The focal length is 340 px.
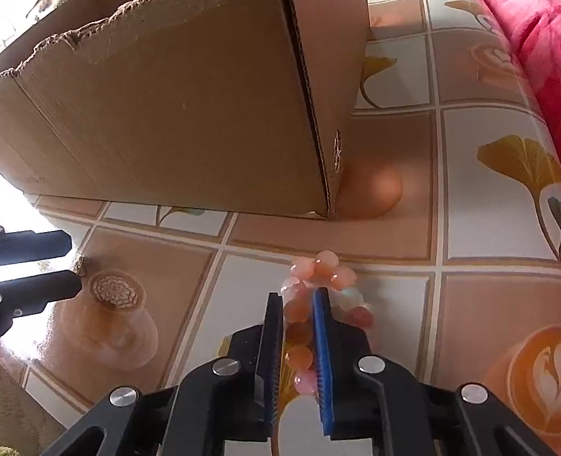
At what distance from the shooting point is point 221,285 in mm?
146

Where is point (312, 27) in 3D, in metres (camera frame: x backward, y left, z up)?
(-0.088, -0.009, 0.061)

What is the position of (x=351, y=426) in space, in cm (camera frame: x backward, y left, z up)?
(-6.6, -1.6, -4.6)

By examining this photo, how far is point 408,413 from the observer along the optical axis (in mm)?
61

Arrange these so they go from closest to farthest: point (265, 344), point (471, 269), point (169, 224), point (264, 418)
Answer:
point (264, 418) → point (265, 344) → point (471, 269) → point (169, 224)

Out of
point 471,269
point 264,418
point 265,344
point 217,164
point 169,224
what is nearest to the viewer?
point 264,418

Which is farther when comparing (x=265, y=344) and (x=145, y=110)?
(x=145, y=110)

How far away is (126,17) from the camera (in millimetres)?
80

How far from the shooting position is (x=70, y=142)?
5.81 inches

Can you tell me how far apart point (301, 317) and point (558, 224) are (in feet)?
0.387

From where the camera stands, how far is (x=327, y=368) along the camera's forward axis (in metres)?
0.081

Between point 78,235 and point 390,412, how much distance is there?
0.674 ft

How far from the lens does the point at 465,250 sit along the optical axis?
0.390ft

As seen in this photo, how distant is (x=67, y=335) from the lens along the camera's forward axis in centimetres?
15.1

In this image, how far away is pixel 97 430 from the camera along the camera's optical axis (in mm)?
55

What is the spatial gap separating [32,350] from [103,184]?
0.111 m

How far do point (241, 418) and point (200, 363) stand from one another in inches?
2.62

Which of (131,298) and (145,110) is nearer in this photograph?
(145,110)

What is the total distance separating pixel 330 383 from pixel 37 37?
374 millimetres

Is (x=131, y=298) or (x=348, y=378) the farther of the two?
(x=131, y=298)

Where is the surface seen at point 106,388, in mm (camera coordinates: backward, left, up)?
(-130, 83, -76)

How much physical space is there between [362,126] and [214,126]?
0.302 feet

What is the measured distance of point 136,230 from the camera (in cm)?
17.8
